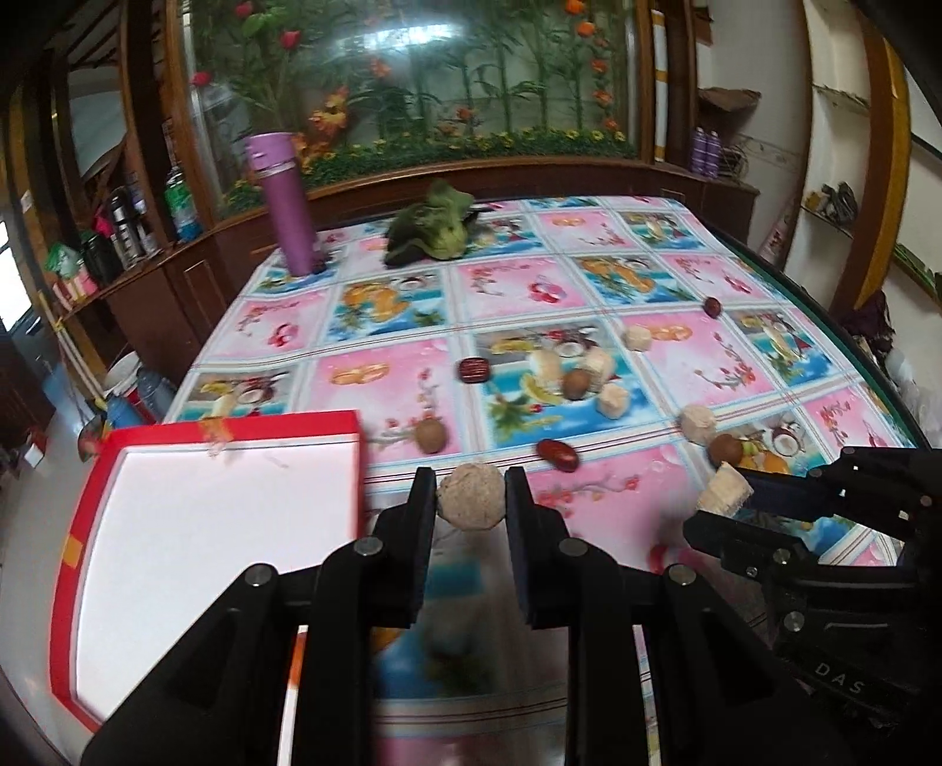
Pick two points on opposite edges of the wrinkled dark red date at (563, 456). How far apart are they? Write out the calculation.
Actual size: about 3.0 cm
Opposite edges: (536, 444), (580, 465)
Size in pixels = sqrt((580 - 536)^2 + (465 - 444)^2) = 49 px
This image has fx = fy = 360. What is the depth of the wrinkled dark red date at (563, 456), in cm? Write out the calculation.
Distance = focal length * actual size / size in pixels = 360 * 3.0 / 49 = 22.0 cm
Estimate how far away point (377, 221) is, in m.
0.594
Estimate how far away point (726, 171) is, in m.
1.102
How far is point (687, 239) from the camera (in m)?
0.486
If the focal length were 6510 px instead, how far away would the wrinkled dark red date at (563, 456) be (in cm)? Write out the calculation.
Distance = focal length * actual size / size in pixels = 6510 * 3.0 / 49 = 398.6 cm
